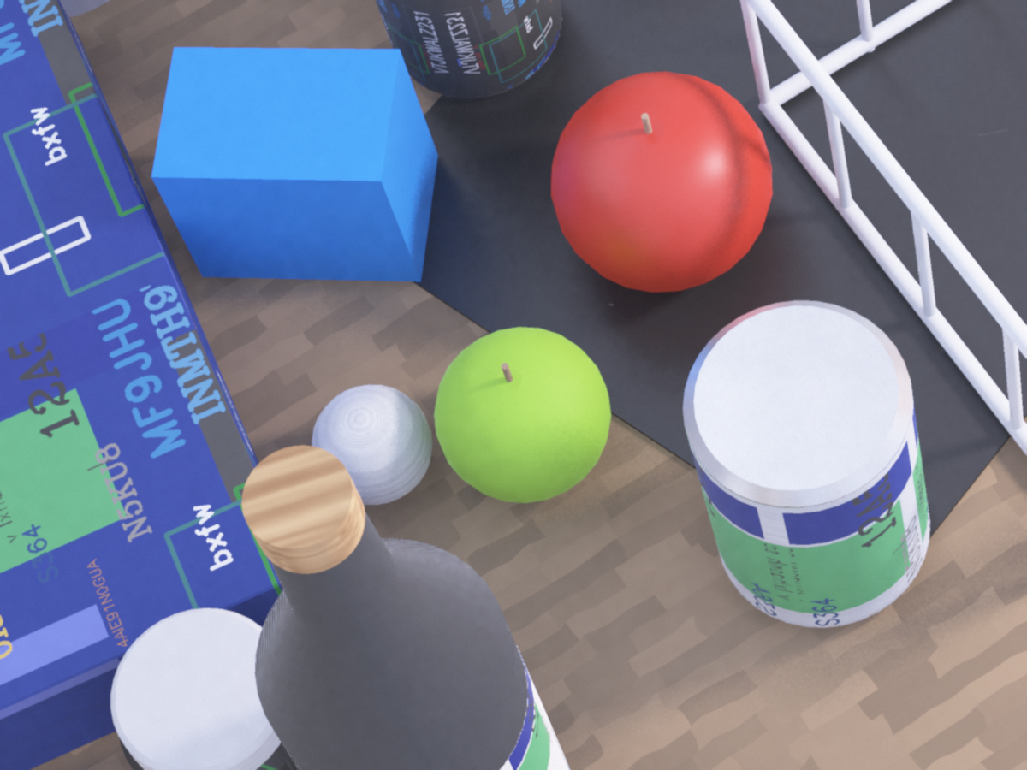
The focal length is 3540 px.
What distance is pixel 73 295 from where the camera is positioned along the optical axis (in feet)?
4.15

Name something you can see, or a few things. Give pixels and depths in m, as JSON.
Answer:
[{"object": "block", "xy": [296, 163], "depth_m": 1.247}, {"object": "can", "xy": [810, 462], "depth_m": 1.126}]

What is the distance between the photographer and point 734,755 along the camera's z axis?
1.21 m

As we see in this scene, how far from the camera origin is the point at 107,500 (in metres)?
1.23

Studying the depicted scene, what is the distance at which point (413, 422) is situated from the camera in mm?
1244

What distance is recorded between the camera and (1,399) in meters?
1.25

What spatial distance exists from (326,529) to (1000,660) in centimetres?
35.3

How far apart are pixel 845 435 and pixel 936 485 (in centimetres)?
11.7

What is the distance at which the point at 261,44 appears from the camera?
4.479 feet

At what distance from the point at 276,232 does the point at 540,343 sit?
11.7 centimetres

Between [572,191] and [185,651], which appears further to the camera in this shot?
[572,191]

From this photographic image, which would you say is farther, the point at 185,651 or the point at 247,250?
the point at 247,250

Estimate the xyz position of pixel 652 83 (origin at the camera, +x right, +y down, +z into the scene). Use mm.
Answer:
(49, -106, 1248)

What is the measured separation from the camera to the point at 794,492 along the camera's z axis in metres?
1.12

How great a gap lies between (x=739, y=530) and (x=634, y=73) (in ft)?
0.78

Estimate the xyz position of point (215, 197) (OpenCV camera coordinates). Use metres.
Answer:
(-0.106, -0.067, 1.262)

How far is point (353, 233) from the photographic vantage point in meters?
1.28
